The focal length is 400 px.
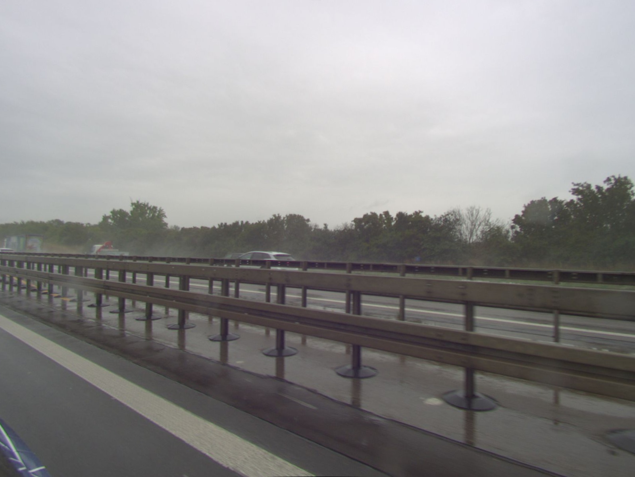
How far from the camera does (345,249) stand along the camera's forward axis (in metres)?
35.5

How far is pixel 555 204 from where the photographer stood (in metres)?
26.1

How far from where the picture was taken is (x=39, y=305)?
9.81 metres

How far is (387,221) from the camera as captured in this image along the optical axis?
34.9m

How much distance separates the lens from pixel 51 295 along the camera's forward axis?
38.2 feet

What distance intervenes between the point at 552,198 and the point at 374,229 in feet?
42.6

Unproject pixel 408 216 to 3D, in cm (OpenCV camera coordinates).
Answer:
(771, -185, 3333)

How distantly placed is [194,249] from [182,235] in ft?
20.7

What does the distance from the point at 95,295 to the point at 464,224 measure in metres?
27.0

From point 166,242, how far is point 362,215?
3384cm

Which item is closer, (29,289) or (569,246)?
(29,289)

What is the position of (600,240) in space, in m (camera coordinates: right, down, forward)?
(16.55, 0.10, 23.09)

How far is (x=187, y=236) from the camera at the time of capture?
5424 cm

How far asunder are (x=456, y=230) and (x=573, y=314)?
94.3ft

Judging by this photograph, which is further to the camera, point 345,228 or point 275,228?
point 275,228

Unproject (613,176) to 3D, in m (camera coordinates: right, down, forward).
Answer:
(18.46, -3.74, 24.64)

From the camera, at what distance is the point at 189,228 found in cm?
5490

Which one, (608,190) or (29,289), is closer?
(29,289)

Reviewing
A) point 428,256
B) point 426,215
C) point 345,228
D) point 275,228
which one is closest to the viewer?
point 428,256

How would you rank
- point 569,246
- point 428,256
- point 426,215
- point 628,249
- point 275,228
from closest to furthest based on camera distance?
point 628,249 < point 569,246 < point 428,256 < point 426,215 < point 275,228

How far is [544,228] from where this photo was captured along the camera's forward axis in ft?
85.6

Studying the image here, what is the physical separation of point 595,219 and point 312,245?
21451mm

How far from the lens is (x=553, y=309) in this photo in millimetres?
3128
